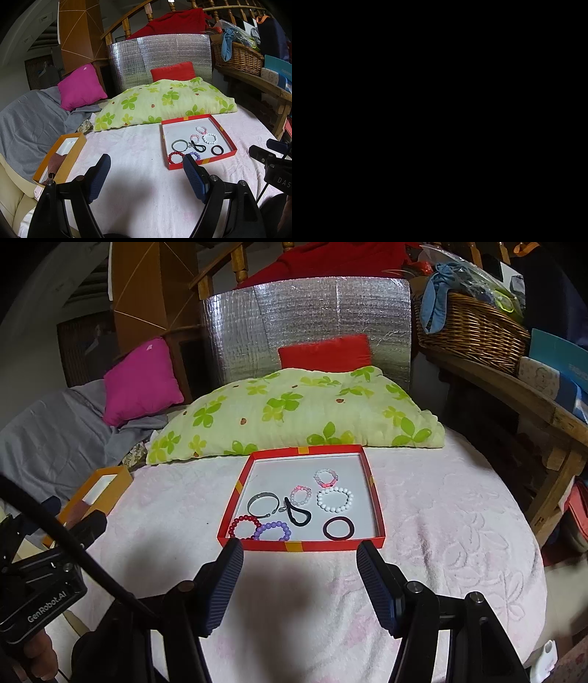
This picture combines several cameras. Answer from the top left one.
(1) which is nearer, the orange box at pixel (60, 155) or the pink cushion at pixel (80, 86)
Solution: orange box
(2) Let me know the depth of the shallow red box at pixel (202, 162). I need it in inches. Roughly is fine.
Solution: 12
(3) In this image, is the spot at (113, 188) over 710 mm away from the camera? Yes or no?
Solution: no
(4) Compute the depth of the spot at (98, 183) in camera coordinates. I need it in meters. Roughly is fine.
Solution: 0.08
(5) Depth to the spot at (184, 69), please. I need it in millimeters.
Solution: 904
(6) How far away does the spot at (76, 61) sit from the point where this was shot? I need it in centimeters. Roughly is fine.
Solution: 78
